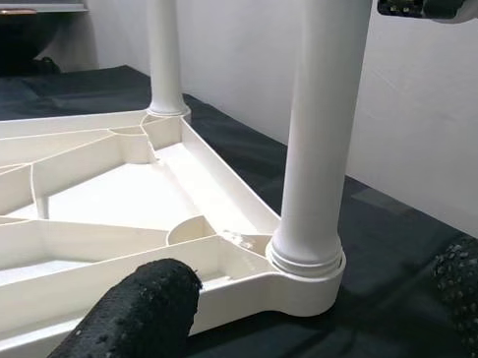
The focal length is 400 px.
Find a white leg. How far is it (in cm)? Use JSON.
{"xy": [306, 250], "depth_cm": 33.1}
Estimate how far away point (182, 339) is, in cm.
8.7
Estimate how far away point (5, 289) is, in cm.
25.8
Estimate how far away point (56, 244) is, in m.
0.33
